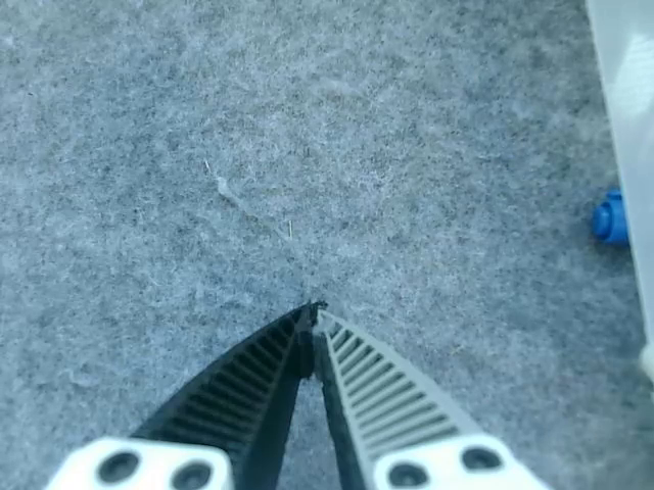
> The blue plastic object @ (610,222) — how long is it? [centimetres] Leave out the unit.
1.5
